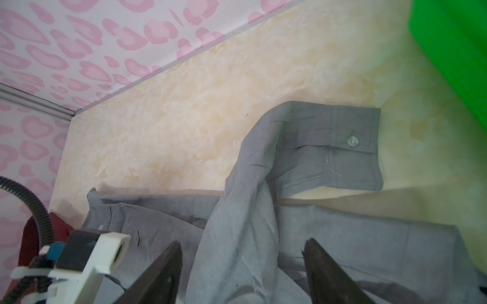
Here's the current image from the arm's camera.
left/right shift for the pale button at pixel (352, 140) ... 136 mm right.
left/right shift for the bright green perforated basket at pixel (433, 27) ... 186 mm right.
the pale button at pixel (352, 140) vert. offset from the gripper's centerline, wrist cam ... 7 mm up.
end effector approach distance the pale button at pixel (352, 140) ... 127 mm.
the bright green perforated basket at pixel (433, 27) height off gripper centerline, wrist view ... 114 mm up.
